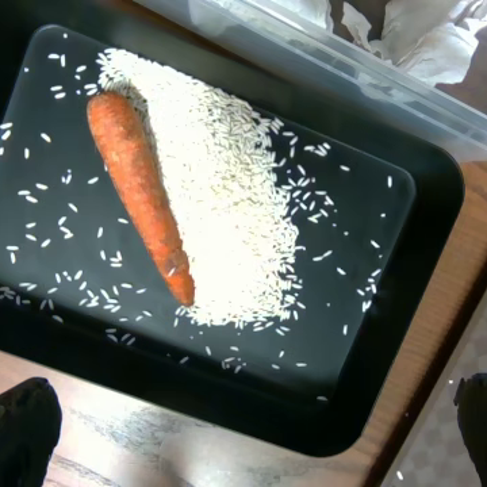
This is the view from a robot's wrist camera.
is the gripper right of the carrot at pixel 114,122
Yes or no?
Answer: Yes.
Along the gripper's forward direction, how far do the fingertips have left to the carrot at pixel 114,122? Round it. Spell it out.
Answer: Seventeen centimetres.
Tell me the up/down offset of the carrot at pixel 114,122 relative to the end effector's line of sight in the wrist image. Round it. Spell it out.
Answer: Up: three centimetres.
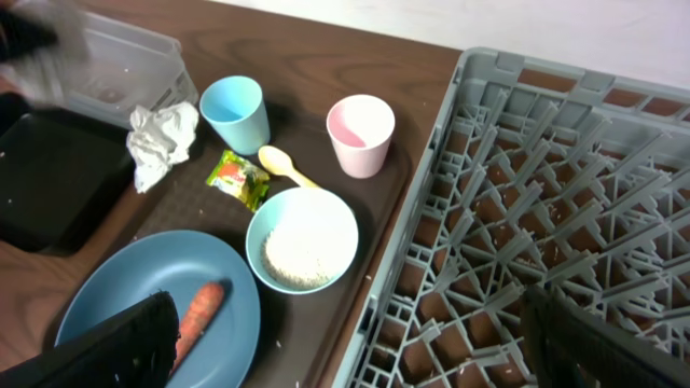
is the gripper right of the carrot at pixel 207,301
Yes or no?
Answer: Yes.
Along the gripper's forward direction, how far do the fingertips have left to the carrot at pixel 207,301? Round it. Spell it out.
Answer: Twenty-one centimetres.
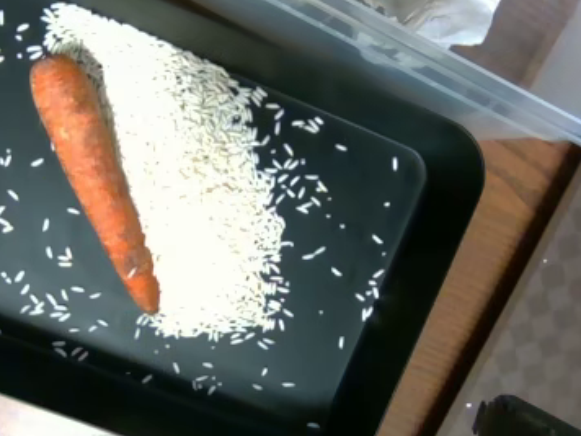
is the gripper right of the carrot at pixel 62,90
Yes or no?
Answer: Yes.
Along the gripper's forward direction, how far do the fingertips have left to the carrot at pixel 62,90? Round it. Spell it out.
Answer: Seventeen centimetres.
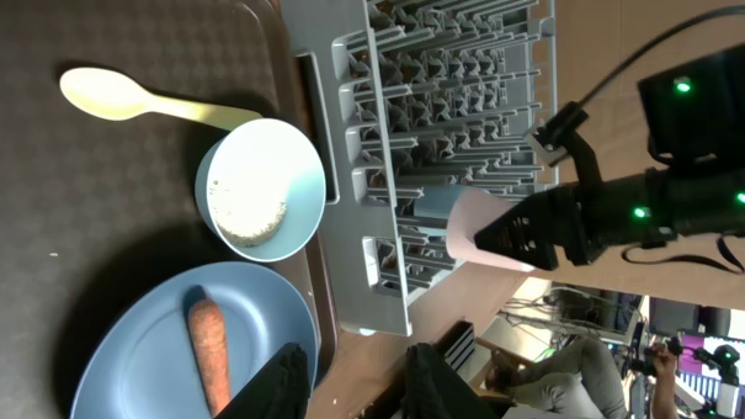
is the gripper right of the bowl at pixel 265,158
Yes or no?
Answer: Yes.
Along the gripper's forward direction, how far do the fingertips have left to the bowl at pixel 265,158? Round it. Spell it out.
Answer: Twenty-nine centimetres.
